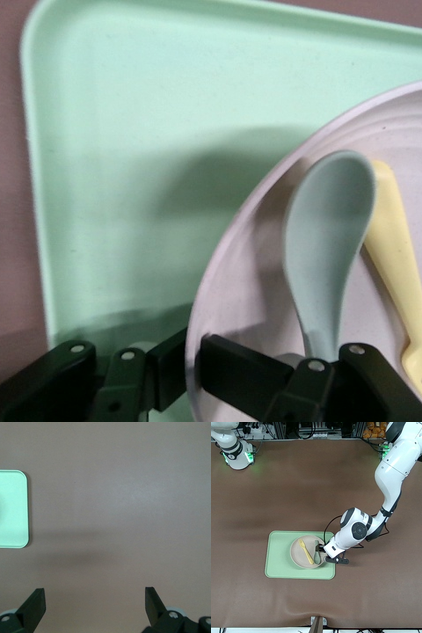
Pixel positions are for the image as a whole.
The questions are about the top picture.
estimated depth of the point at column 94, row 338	14.1 centimetres
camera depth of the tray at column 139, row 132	14.3 centimetres
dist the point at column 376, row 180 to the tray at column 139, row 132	9.6 centimetres
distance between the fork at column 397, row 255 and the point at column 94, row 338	13.8 centimetres
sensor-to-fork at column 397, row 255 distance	15.2 centimetres
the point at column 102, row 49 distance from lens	13.7 centimetres
